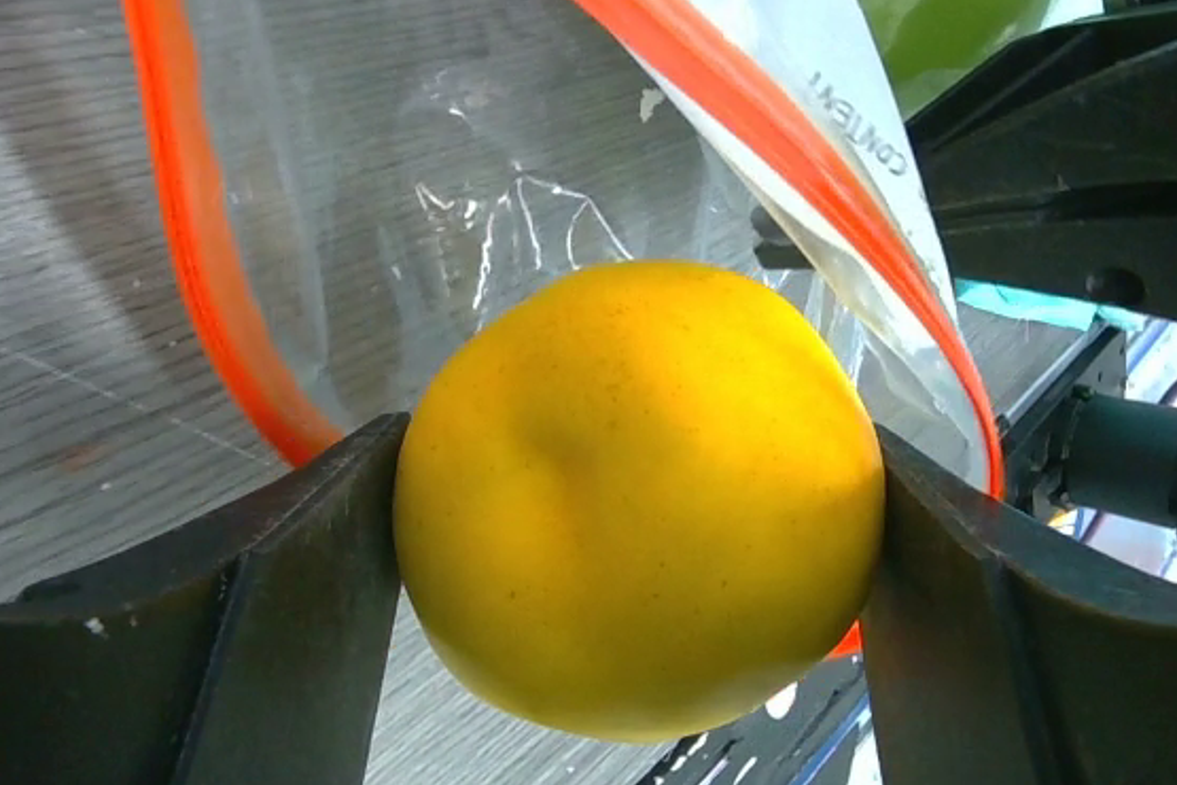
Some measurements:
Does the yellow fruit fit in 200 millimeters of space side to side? Yes
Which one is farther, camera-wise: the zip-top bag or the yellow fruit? zip-top bag
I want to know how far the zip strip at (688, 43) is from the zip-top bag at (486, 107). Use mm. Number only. 94
